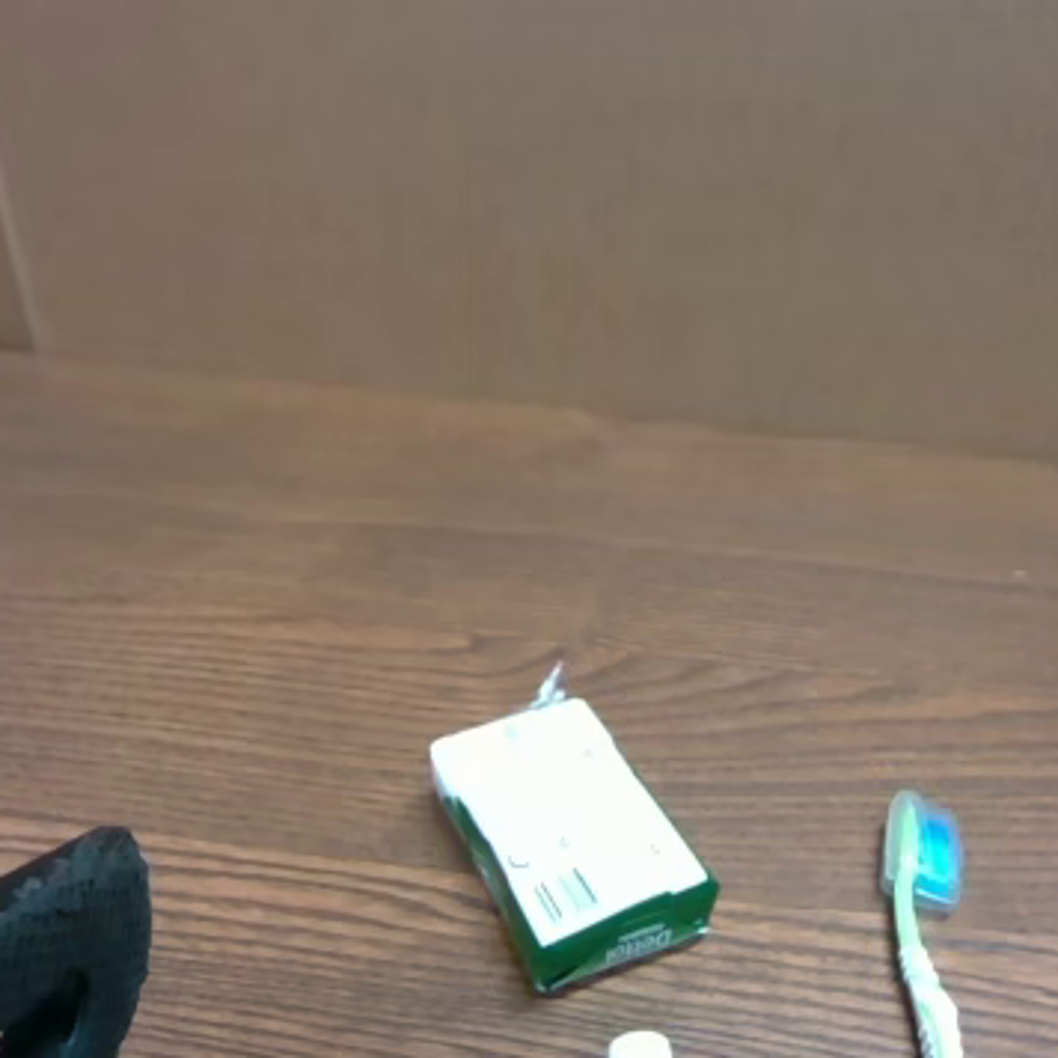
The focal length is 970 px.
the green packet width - 5.4 centimeters.
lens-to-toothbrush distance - 31.2 centimeters.
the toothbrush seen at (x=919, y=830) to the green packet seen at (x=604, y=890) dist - 11.1 centimeters.
